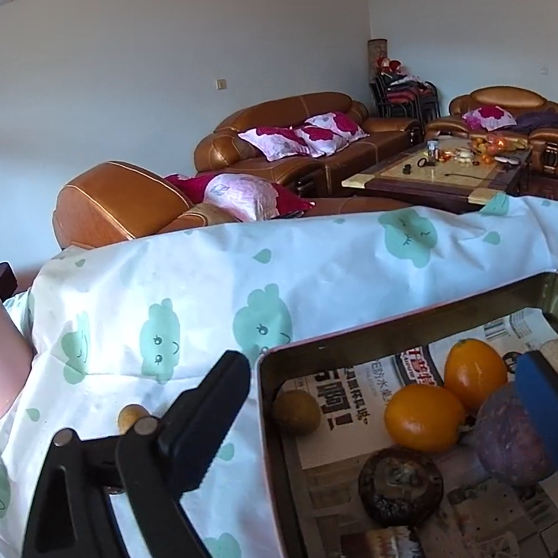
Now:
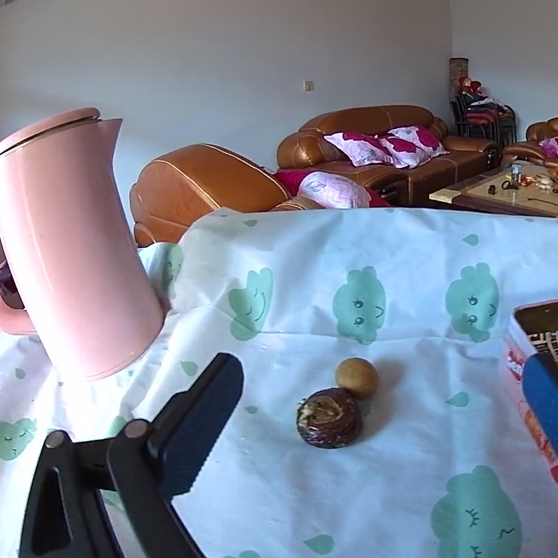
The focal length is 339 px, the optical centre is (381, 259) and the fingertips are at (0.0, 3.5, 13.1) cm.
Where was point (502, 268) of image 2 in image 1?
[295, 288]
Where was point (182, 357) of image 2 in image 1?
[28, 405]
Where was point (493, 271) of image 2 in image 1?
[283, 293]
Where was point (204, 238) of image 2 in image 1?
[45, 284]
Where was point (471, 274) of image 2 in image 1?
[259, 299]
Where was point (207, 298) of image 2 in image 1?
[49, 343]
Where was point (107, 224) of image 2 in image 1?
out of view
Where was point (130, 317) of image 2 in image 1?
[1, 367]
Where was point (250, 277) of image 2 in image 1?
[78, 320]
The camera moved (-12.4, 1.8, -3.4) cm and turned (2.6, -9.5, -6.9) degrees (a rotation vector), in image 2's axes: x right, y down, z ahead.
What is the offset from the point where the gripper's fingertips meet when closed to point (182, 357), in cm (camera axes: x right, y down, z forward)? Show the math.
Match in image 1: (28, 405)
Lens distortion: too large to triangulate
Estimated depth ≈ 21.3 cm
Right of the camera ≈ -14.7 cm
Down from the camera ≈ 7.2 cm
From the fingertips = (right, down, depth) - fingertips = (-14.7, 7.2, 21.3) - (0.0, 3.5, 13.1) = (-14.7, 3.7, 8.2) cm
Is that point where the fingertips would close? no
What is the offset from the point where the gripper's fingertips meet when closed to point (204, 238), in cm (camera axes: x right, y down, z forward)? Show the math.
Match in image 1: (45, 284)
Lens distortion: too large to triangulate
Estimated depth ≈ 29.4 cm
Right of the camera ≈ -17.0 cm
Down from the camera ≈ -2.0 cm
From the fingertips = (right, down, depth) - fingertips = (-17.0, -2.0, 29.4) - (0.0, 3.5, 13.1) = (-17.0, -5.5, 16.3) cm
Is that point where the fingertips would close? no
